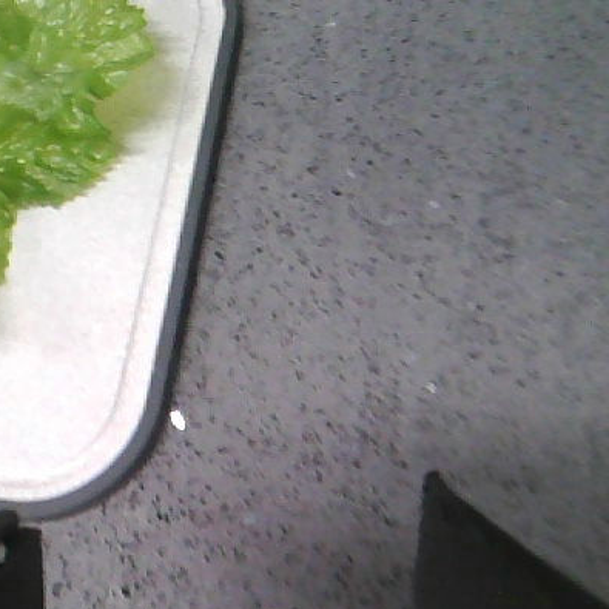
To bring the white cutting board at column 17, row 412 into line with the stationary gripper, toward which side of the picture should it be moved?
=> right
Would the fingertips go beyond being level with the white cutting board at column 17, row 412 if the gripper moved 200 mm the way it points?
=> yes
